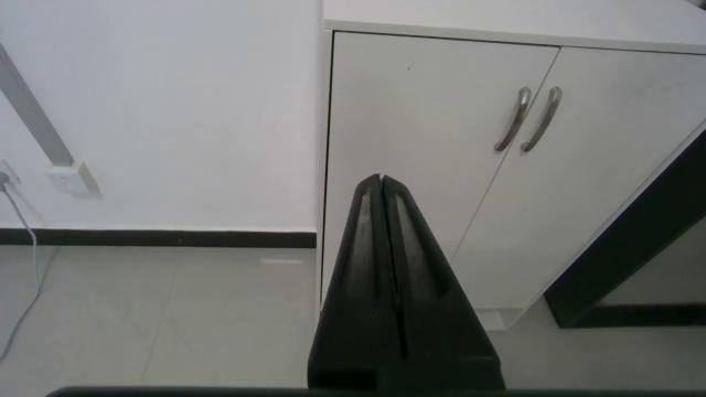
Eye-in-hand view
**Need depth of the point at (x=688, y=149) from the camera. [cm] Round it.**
69 cm

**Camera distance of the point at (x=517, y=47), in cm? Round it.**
41 cm

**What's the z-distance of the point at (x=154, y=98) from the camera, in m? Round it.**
0.77 m

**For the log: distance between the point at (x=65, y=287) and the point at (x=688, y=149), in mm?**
1558 mm

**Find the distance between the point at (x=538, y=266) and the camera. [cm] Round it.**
80 cm

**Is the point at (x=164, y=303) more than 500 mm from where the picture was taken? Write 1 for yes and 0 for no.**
1

